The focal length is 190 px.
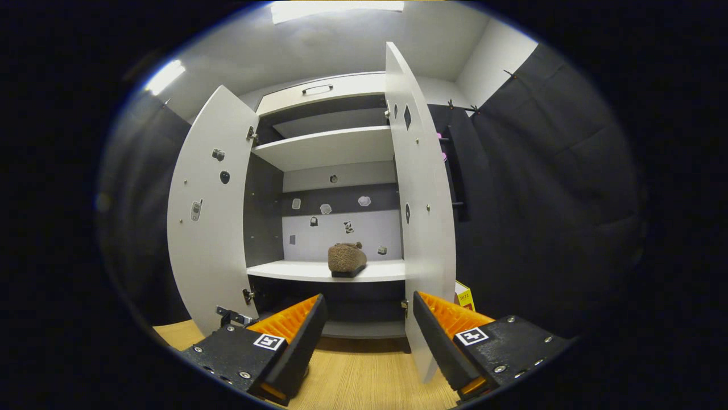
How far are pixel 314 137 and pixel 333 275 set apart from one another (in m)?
0.446

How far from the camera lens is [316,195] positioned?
30.99 inches

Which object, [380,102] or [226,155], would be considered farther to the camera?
[380,102]

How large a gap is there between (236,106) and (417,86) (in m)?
0.521

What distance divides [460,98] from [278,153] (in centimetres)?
184.6

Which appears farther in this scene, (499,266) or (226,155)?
(499,266)

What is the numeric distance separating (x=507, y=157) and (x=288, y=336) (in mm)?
1081

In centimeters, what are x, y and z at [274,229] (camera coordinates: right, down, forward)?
(-37.7, 9.3, 68.4)

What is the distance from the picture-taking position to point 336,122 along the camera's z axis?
640 mm

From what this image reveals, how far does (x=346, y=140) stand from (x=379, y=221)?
0.389m

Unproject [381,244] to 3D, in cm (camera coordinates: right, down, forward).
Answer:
(6.7, 16.5, 74.1)

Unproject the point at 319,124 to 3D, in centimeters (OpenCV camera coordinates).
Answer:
(-18.3, -38.7, 64.5)

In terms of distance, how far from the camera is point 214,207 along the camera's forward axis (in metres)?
0.341

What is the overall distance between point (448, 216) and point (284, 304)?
2.441 ft

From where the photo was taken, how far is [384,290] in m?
0.705

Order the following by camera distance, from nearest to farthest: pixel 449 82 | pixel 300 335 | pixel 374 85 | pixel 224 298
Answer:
pixel 300 335, pixel 224 298, pixel 374 85, pixel 449 82

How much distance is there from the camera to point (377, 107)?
546 millimetres

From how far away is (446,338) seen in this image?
6.8cm

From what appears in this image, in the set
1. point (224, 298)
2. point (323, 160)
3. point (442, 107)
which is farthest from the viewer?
point (442, 107)

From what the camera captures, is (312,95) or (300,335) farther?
(312,95)

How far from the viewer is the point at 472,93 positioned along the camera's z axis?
1.239 meters

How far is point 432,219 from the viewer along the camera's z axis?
186mm

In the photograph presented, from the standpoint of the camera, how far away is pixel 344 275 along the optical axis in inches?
16.93
